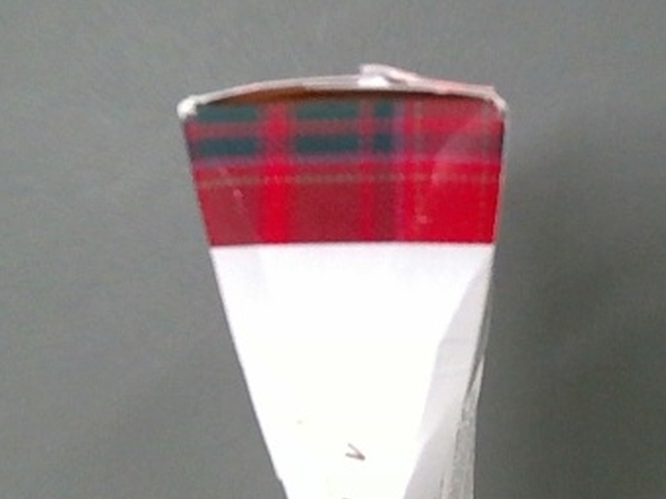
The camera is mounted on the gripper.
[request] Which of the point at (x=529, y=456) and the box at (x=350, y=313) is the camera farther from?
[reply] the point at (x=529, y=456)
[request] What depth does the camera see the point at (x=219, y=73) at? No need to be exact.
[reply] 366 millimeters
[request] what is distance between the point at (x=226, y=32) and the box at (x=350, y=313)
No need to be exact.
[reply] 265 millimeters
